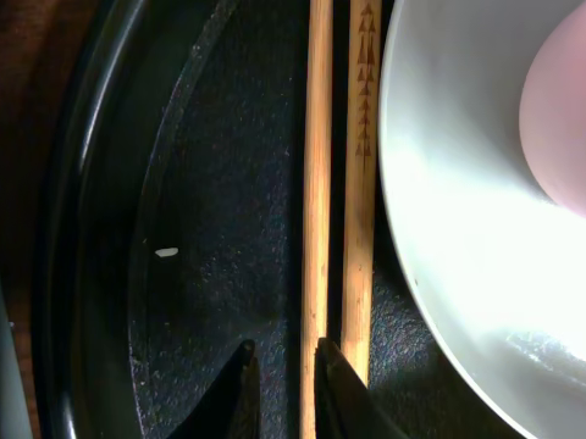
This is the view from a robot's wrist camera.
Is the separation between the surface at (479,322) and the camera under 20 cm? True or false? True.
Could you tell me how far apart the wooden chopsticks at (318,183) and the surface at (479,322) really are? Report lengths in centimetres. 5.6 cm.
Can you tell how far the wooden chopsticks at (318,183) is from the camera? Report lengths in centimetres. 10.7 cm.
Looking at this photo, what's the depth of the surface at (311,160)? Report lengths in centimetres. 10.7 cm.
